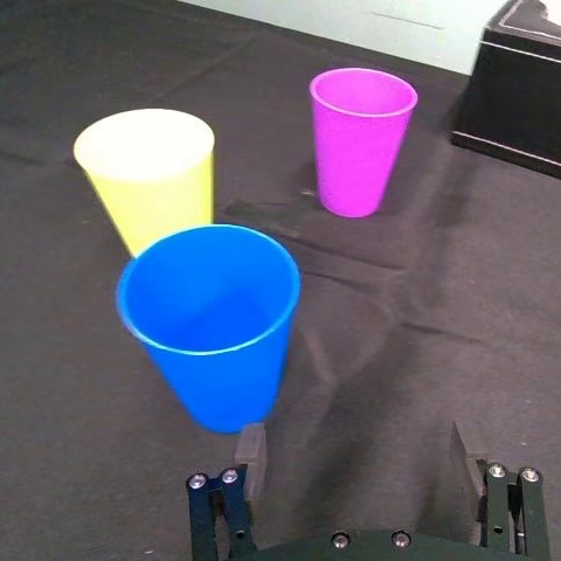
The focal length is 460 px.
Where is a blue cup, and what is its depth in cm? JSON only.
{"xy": [214, 329], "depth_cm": 22.4}
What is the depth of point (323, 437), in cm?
21.6
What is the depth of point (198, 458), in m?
0.205
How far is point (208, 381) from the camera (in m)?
0.161
